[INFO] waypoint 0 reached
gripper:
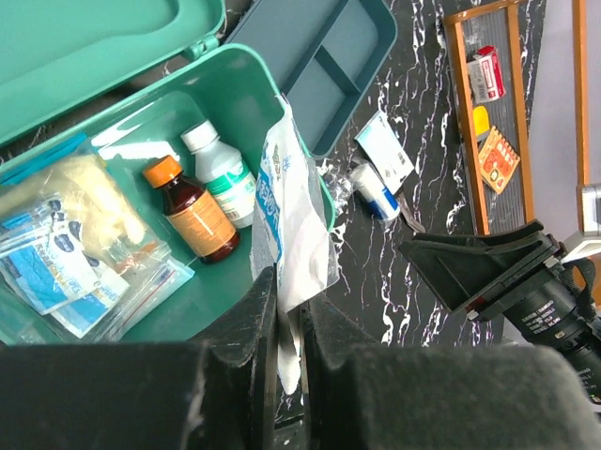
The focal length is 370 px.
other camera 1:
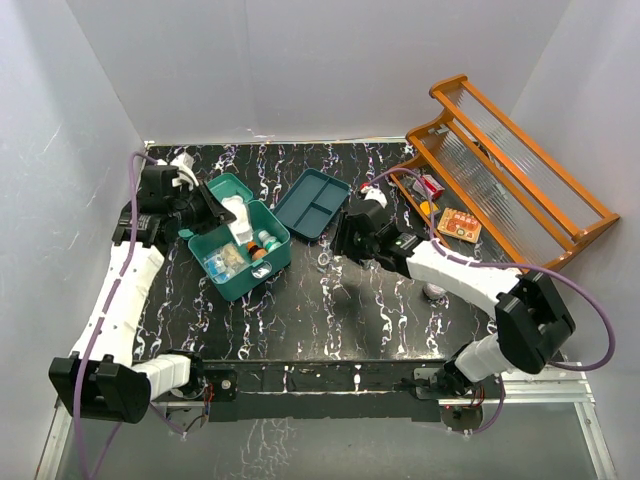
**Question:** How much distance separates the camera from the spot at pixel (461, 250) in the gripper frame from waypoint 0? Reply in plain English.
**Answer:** The z-distance from the camera to the spot at pixel (461, 250) in the gripper frame from waypoint 0 is 12.7 inches.

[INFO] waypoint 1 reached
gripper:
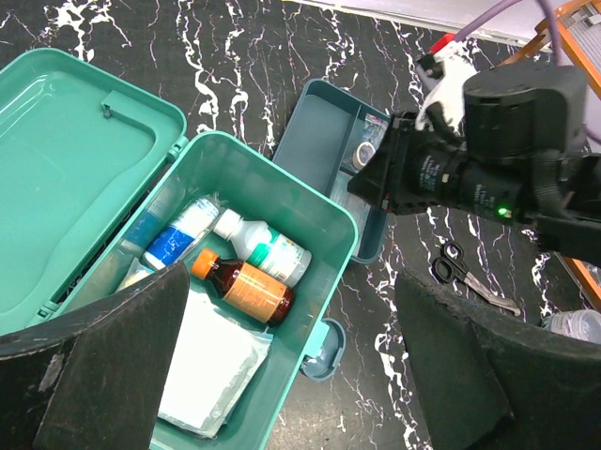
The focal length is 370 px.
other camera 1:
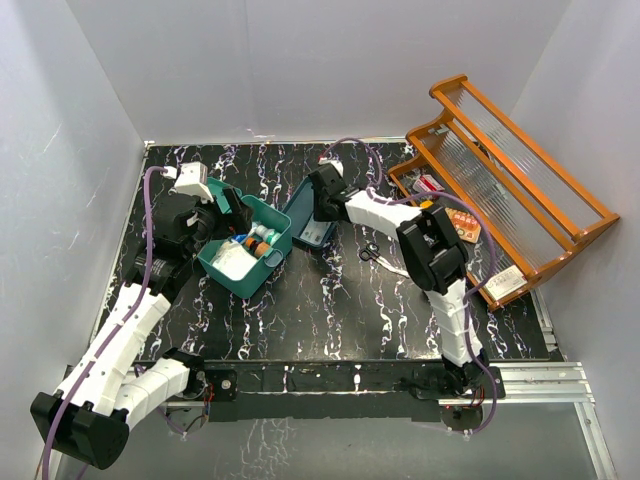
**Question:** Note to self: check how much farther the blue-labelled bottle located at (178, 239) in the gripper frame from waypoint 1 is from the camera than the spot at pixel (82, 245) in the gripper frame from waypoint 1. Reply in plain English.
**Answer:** The difference in camera distance, the blue-labelled bottle located at (178, 239) in the gripper frame from waypoint 1 minus the spot at pixel (82, 245) in the gripper frame from waypoint 1, is 3.5 inches.

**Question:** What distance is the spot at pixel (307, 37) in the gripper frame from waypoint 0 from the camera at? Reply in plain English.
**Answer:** The spot at pixel (307, 37) in the gripper frame from waypoint 0 lies at roughly 16.0 inches from the camera.

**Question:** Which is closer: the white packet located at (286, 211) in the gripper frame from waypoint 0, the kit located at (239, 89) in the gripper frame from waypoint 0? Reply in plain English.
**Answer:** Between the white packet located at (286, 211) in the gripper frame from waypoint 0 and the kit located at (239, 89) in the gripper frame from waypoint 0, the one more in the foreground is the white packet.

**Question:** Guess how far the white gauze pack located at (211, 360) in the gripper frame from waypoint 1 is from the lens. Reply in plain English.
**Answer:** From the lens, the white gauze pack located at (211, 360) in the gripper frame from waypoint 1 is about 11.4 inches away.

